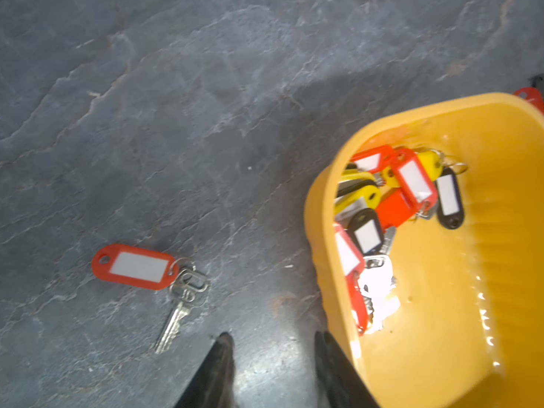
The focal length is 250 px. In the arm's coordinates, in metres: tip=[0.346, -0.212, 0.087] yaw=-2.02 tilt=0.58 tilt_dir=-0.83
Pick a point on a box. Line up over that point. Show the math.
Box: pixel (497, 246)
Spot straight below the gripper: (246, 286)
Gap right in the image ~ 0.192 m
Gap up in the image ~ 0.024 m
Image right, in the arm's axes = (cos(yaw), sin(yaw)) = (cos(-2.02), sin(-2.02)) = (-0.434, -0.901)
Image up, in the arm's axes = (-sin(yaw), cos(yaw)) = (0.901, -0.434)
Move = gap right * image right + gap up * image up = 0.192 * (-0.434, -0.901) + 0.024 * (0.901, -0.434) = (-0.062, -0.183) m
Target = tip + move = (0.346, -0.212) + (-0.062, -0.183) = (0.284, -0.395) m
Length of the move = sqrt((-0.062)**2 + (-0.183)**2) = 0.193 m
Lined up to begin with (within 0.02 m)? 0.193 >= 0.02, so no
